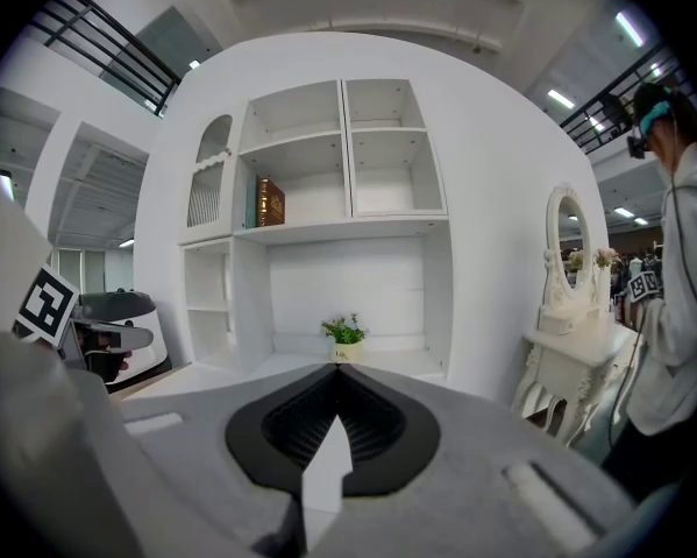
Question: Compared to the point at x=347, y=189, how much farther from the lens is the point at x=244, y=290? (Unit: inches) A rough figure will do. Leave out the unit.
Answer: 4

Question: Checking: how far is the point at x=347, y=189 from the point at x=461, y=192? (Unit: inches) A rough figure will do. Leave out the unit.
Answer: 22

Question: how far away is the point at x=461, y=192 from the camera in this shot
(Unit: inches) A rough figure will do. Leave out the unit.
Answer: 27

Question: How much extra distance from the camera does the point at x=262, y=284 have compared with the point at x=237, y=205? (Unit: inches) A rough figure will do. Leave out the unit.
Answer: 6

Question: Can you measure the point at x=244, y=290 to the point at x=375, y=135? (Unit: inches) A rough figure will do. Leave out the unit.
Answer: 28

